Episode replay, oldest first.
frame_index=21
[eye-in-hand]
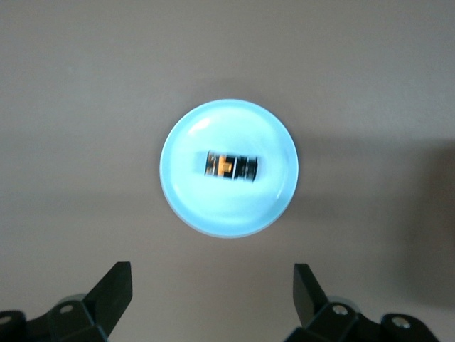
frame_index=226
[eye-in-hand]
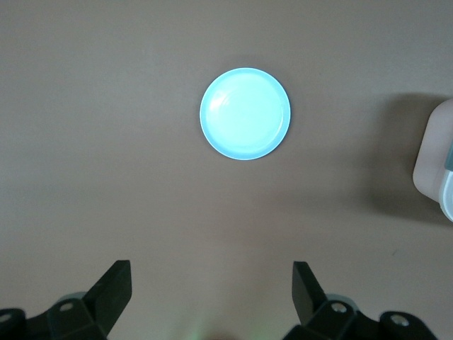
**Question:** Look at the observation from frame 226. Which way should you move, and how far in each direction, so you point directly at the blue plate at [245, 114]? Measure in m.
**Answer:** right by 0.045 m, up by 0.148 m

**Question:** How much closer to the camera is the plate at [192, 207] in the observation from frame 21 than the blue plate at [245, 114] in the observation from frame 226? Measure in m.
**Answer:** 0.180 m

